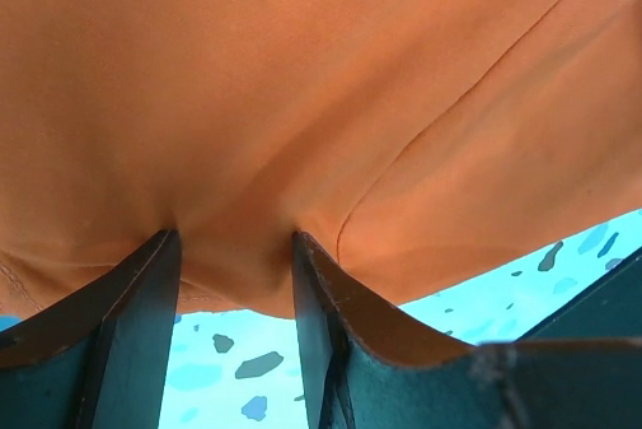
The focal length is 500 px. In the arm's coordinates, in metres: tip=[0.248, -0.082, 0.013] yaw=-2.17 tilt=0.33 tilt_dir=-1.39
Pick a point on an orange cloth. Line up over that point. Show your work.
Orange cloth: at (387, 51)
Going straight down, the gripper lands at: (233, 238)
Offset right in the picture ≈ 0.043 m
Offset up in the picture ≈ 0.054 m
Picture right, in the arm's axes = (cos(yaw), sin(yaw)) = (cos(-2.17), sin(-2.17)) = (-0.564, -0.826)
Picture up, in the arm's axes = (-sin(yaw), cos(yaw)) = (0.826, -0.564)
Move = offset right · picture right + offset up · picture up = 0.043 · (-0.564, -0.826) + 0.054 · (0.826, -0.564) = (0.020, -0.066) m
Goal = tip + move = (0.248, -0.082) + (0.020, -0.066) = (0.268, -0.148) m
Distance to move = √(0.020² + (-0.066)²) = 0.069 m
Lined up before the move (within 0.02 m)? 0.069 ≥ 0.02, so no
